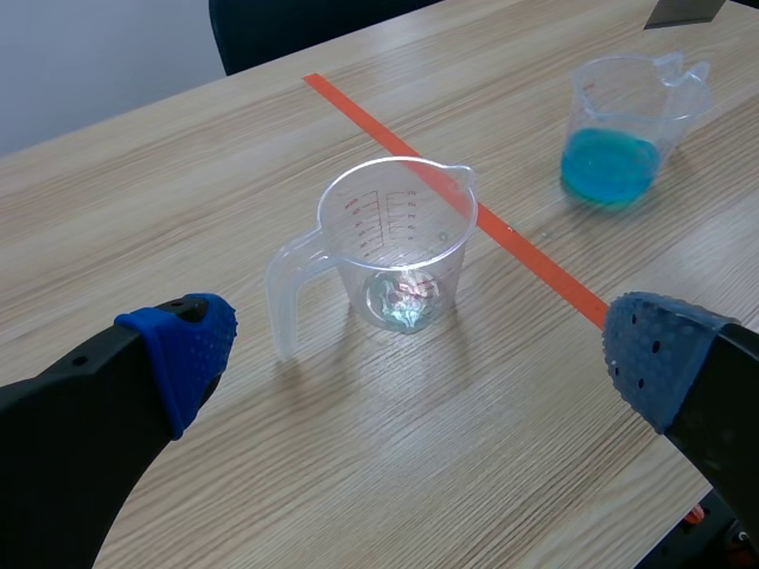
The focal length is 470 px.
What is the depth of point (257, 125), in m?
0.485
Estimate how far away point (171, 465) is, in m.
0.278
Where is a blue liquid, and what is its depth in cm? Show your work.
Position in the image: (610, 166)
Endpoints: (565, 151), (653, 181)
Span in pixels = sqrt((653 - 565)**2 + (181 - 151)**2) = 93 px
Actual span ~ 7.2 cm
Distance = focal length * actual span / span in pixels = 470 * 7.2 / 93 = 36.4 cm
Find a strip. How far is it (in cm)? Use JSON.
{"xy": [571, 289], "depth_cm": 33.9}
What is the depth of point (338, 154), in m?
0.448
